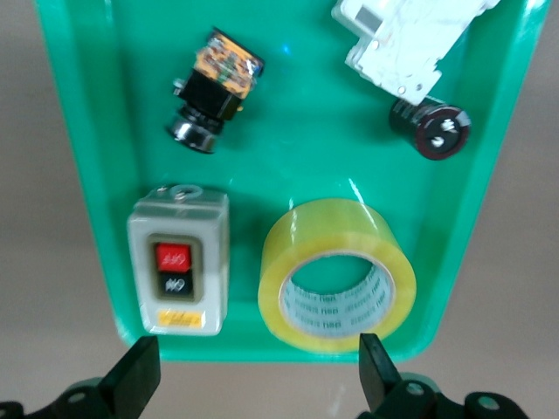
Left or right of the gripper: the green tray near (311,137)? right
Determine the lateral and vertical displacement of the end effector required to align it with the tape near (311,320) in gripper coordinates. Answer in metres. right 0.033, down 0.032
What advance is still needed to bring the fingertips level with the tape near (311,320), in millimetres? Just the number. 101
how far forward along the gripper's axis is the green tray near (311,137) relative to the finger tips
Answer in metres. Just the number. 0.077
